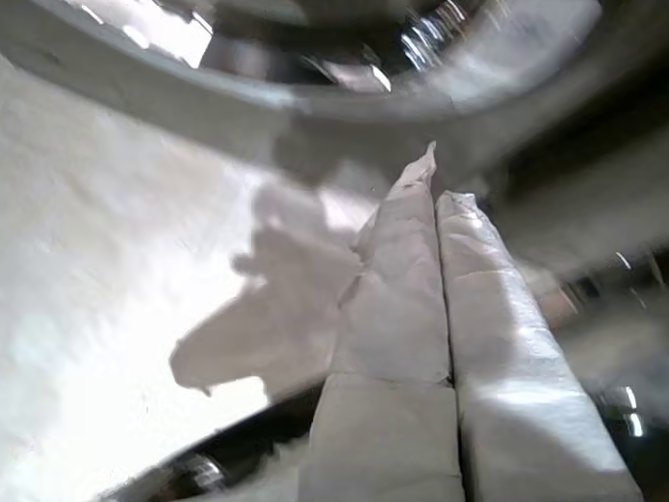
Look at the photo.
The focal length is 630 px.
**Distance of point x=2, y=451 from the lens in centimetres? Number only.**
88.7

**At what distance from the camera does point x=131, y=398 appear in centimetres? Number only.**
90.5

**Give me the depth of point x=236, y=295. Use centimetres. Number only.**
93.0

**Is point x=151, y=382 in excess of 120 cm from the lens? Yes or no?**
No.

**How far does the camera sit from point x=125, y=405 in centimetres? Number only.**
90.4

